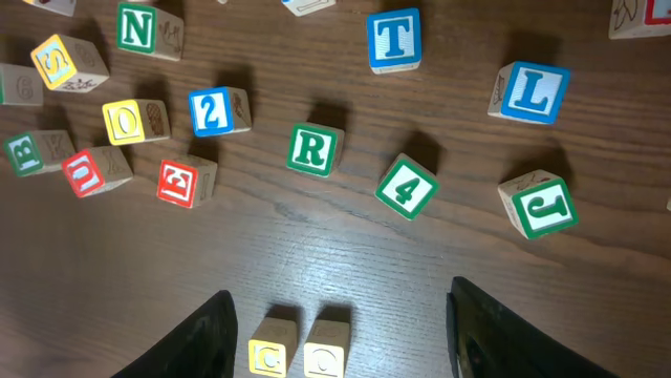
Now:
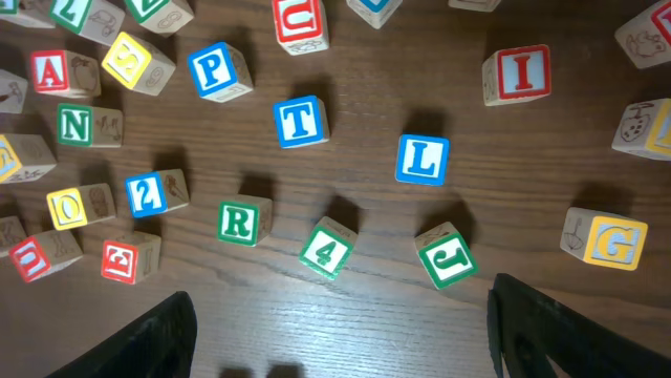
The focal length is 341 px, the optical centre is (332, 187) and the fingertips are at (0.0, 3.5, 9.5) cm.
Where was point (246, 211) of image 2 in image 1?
[322, 138]
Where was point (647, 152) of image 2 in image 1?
out of view
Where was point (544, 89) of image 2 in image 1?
out of view
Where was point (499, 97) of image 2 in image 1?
[644, 22]
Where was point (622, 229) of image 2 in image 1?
out of view
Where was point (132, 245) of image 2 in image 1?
[191, 166]
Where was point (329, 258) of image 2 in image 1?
[410, 196]
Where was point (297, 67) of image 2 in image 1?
out of view
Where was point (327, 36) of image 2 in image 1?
out of view
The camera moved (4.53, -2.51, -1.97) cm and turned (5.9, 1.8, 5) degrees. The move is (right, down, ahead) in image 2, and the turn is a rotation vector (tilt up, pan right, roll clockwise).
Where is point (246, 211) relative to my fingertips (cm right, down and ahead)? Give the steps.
Match in image 1: (322, 138)
Lens distortion: small
With the camera's turn undone = (322, 138) rotated by (-5.9, -1.8, -5) degrees = (309, 175)
Disparity in x = 309 - 246 = 63 px
Pixels from centre = 309 - 332 = -23 px
Depth = (focal length × move right - pixels from centre × move ahead) / disparity = (341 × 4.53 - (-23) × (-1.97)) / 63 = (1544.73 - 45.31) / 63 = 1499.42 / 63 = 23.8 cm
Right of the camera = (x - centre x) × depth / focal length = (246 - 332) × 23.8 / 341 = -6.0 cm
Down from the camera = (y - centre y) × depth / focal length = (211 - 187) × 23.8 / 341 = 1.7 cm
From the fingertips = (right, down, depth) - fingertips = (-6.0, 1.7, 23.8) - (0.0, 3.5, 9.5) = (-6.0, -1.8, 14.3) cm
If I closed now, would that point be between the fingertips? no
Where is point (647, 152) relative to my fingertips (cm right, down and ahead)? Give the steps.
Match in image 1: out of view, so can't triangulate
Depth by eye ≈ 20.4 cm
Right of the camera ≈ 19.1 cm
Down from the camera ≈ -2.1 cm
From the fingertips = (right, down, depth) - fingertips = (19.1, -2.1, 20.4) - (0.0, 3.5, 9.5) = (19.1, -5.6, 10.9) cm
If I closed now, would that point be between the fingertips? no
